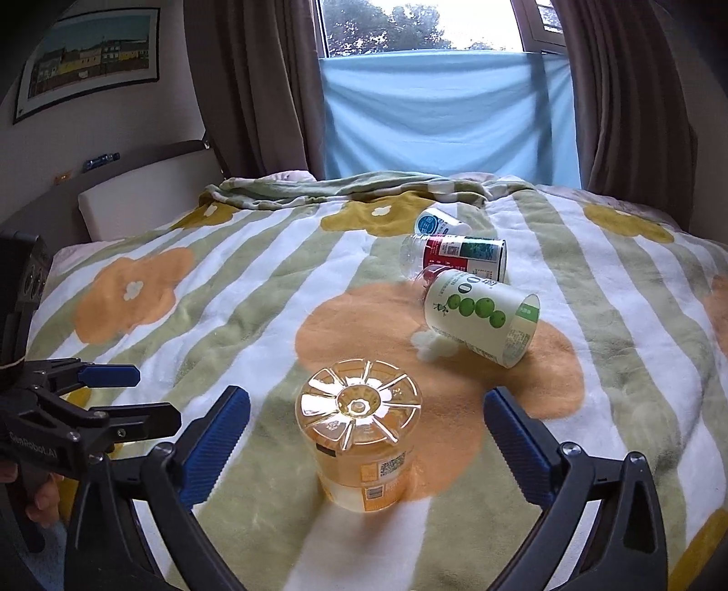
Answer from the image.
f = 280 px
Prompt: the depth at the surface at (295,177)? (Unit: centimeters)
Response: 78.7cm

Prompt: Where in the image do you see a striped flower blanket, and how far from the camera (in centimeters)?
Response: (191,328), 32.8cm

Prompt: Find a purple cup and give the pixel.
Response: no purple cup in this image

